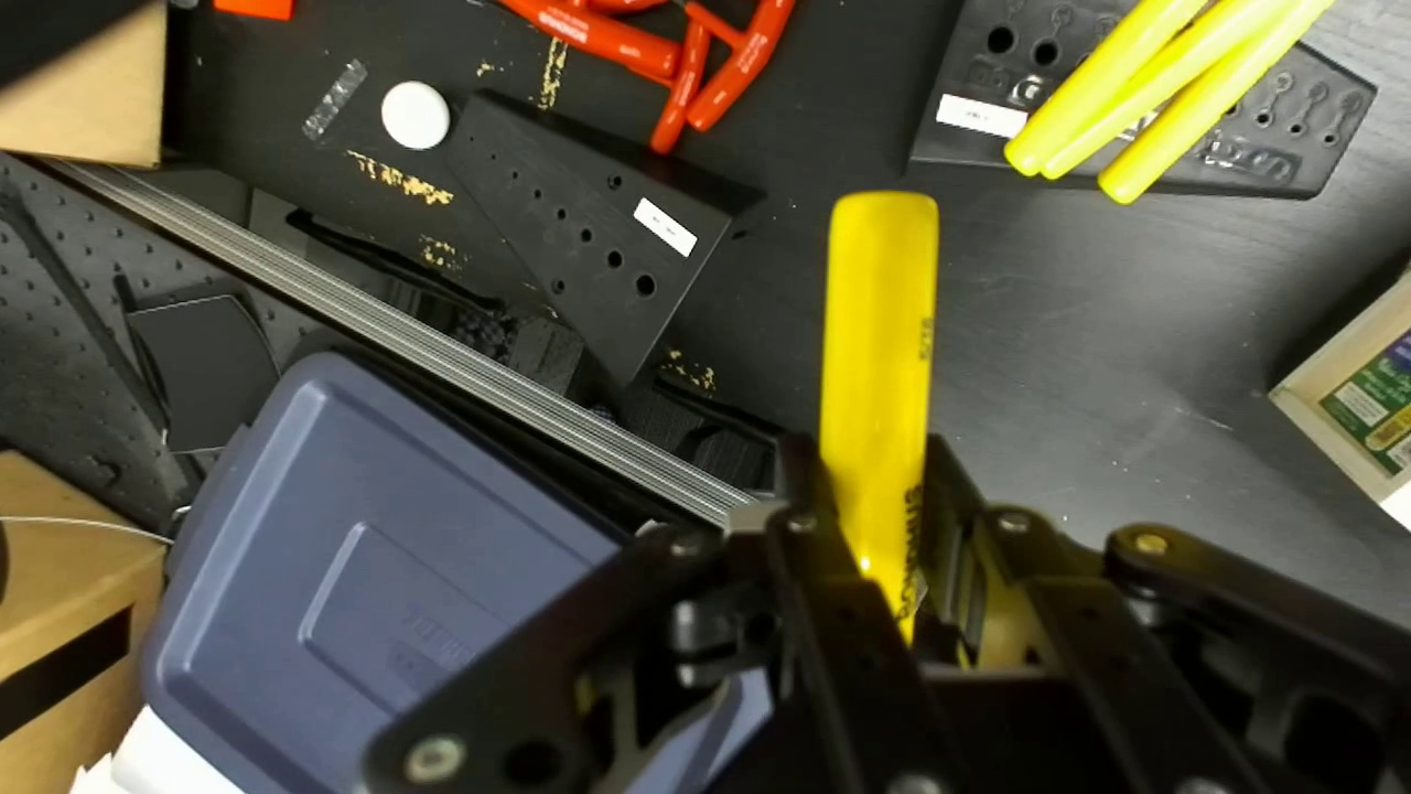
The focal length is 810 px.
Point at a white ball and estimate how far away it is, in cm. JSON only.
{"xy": [413, 106], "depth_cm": 50.0}
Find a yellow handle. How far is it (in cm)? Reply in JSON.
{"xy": [884, 233], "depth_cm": 14.2}
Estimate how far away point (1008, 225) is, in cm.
44.4
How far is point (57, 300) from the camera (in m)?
0.573
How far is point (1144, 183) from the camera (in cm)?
29.6
